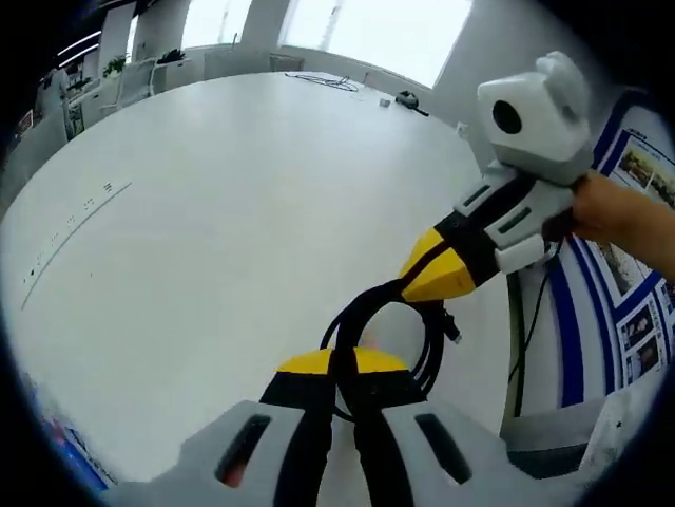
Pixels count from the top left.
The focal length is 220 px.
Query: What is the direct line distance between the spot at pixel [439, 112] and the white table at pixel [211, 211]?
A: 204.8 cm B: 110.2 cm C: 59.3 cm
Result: A
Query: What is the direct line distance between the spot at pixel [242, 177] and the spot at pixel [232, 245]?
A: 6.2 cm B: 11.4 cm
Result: B
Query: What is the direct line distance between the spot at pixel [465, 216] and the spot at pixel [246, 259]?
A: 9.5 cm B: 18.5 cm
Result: B
